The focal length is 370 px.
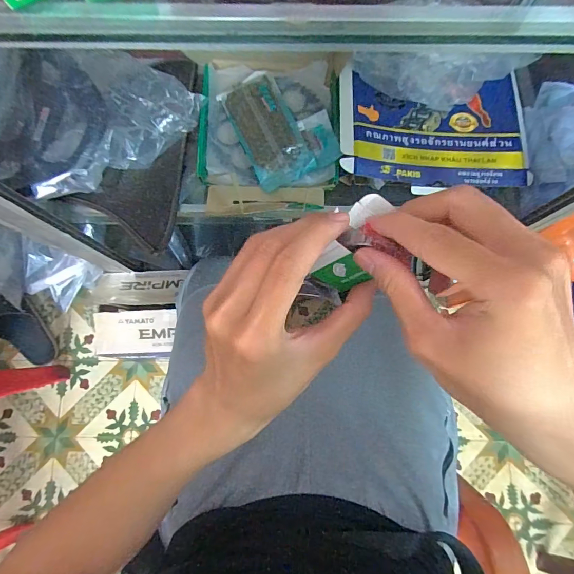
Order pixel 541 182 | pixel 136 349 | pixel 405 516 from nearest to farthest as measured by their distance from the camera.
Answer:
pixel 405 516 < pixel 541 182 < pixel 136 349

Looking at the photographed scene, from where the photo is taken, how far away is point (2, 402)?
934mm

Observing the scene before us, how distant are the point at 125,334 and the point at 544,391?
2.661ft

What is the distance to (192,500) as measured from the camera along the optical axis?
0.422 m

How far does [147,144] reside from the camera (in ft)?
1.956

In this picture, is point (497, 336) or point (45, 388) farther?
point (45, 388)

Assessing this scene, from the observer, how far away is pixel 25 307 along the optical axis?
95.6 cm

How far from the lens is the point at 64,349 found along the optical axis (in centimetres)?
98.2

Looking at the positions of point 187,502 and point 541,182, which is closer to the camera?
point 187,502

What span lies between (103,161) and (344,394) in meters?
0.473

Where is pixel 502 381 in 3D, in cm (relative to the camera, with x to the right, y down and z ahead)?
(10.0, 4.4, 17.2)

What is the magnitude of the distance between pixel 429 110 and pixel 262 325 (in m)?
0.551

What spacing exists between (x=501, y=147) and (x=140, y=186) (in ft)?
1.893

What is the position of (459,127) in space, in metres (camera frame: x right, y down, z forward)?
(0.271, -0.252, 0.584)

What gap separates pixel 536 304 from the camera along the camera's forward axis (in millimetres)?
157

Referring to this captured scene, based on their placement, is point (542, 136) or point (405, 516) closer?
point (405, 516)

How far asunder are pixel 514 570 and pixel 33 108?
2.755ft

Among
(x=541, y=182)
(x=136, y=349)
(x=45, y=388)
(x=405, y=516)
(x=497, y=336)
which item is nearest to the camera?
(x=497, y=336)

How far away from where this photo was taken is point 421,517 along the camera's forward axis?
1.332 ft

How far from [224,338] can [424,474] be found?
0.363 m

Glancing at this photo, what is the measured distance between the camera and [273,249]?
21.1 cm

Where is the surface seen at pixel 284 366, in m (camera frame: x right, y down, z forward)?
(-0.001, 0.048, 0.224)

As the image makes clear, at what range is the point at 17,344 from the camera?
0.963 meters
